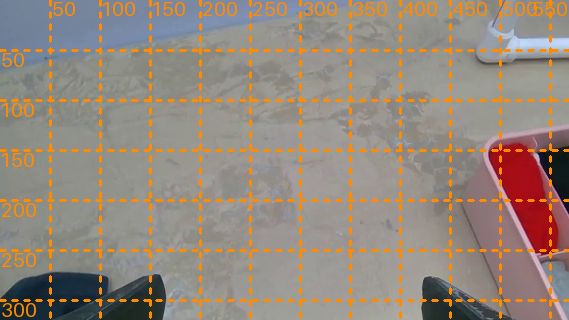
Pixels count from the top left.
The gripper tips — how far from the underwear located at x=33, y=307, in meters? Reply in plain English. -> I'd put it at 0.303 meters.
